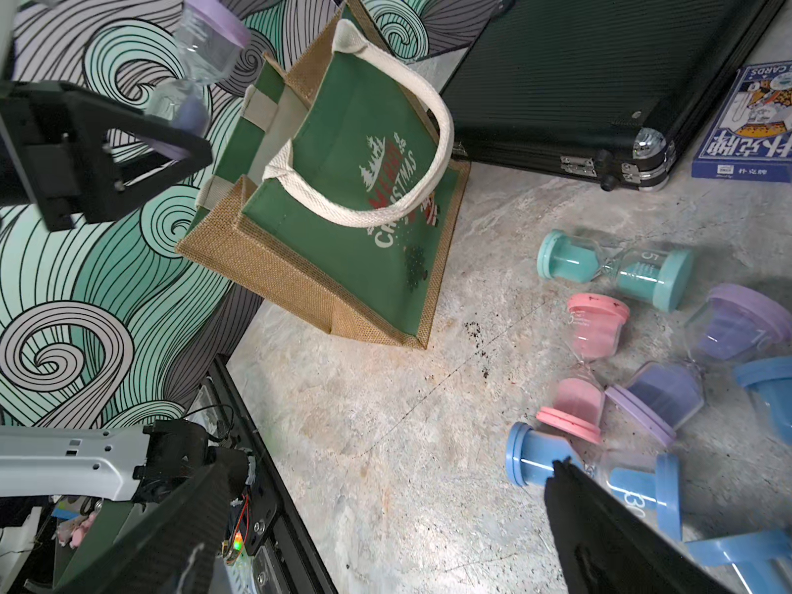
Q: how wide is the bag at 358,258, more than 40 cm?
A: nope
